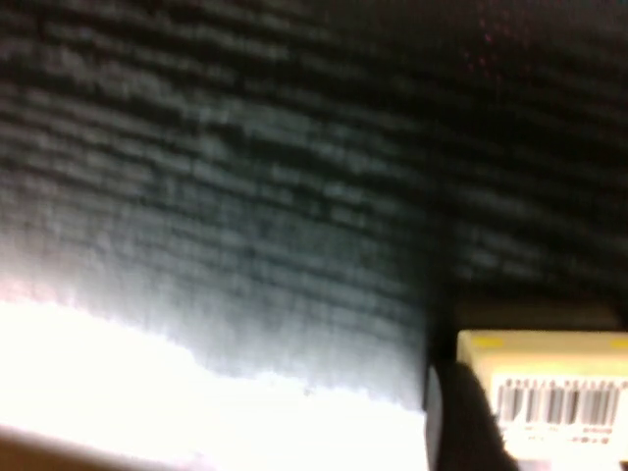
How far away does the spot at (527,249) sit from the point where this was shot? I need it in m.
about 0.119 metres
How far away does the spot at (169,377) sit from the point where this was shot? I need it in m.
about 0.137 metres
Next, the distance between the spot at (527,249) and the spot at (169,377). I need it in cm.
about 8.3 centimetres
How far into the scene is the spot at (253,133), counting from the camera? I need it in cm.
about 11.7 centimetres
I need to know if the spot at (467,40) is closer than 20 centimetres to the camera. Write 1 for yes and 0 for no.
1
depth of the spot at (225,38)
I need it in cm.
about 11.2 centimetres
